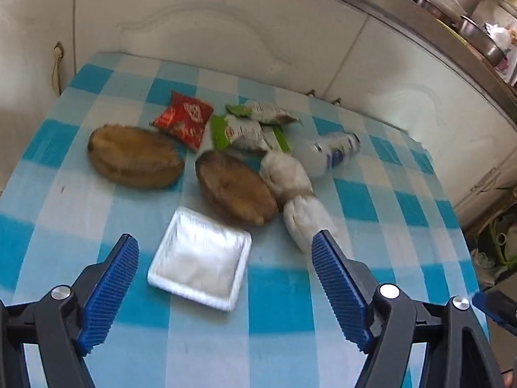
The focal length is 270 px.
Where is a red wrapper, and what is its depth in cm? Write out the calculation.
Position in the image: (184, 119)
Opposite edges: (167, 106), (204, 129)
Span in pixels = √((204 - 167)² + (129 - 106)²) = 44 px
True span ≈ 4.5 cm
Depth = focal length × true span / span in pixels = 270 × 4.5 / 44 = 27.6 cm
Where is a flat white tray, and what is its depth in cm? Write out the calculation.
Position in the image: (200, 264)
Opposite edges: (160, 242), (244, 276)
Span in pixels = √((244 - 160)² + (276 - 242)²) = 91 px
True span ≈ 6.5 cm
Depth = focal length × true span / span in pixels = 270 × 6.5 / 91 = 19.3 cm
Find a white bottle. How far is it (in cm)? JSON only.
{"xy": [327, 152], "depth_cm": 26.1}
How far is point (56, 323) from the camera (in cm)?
5.5
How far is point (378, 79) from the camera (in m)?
0.391
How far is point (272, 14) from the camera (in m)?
0.320
